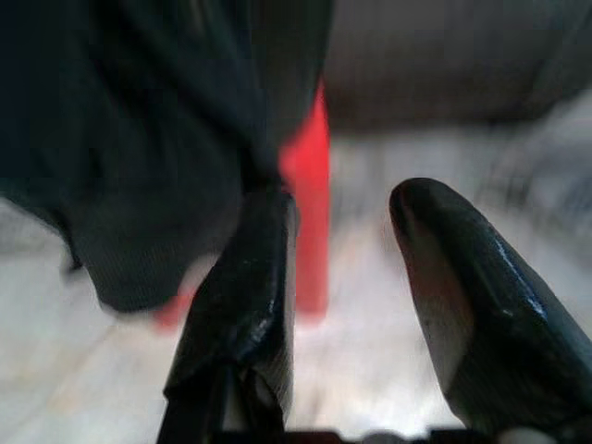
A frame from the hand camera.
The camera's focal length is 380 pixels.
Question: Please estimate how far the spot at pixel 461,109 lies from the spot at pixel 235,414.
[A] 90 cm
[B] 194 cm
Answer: A

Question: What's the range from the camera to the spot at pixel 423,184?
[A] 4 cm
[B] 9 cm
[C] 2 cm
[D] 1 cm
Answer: B

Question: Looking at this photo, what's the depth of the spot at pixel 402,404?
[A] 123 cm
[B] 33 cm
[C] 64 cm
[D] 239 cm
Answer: C

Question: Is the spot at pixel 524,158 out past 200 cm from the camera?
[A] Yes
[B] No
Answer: B

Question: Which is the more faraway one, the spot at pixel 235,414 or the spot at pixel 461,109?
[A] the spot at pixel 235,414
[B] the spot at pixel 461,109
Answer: B

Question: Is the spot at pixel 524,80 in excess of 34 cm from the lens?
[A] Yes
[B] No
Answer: A

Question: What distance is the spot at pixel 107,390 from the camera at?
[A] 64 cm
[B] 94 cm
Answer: A

